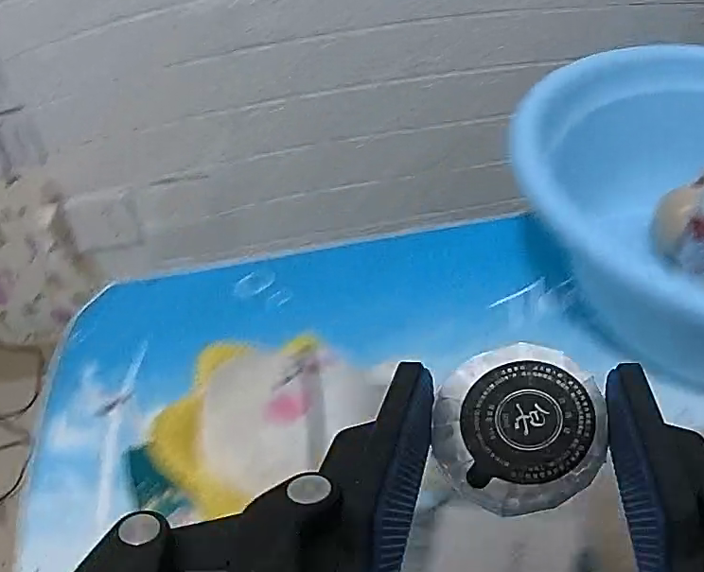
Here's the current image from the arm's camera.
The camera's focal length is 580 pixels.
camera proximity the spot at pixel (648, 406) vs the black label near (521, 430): the spot at pixel (648, 406)
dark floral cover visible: no
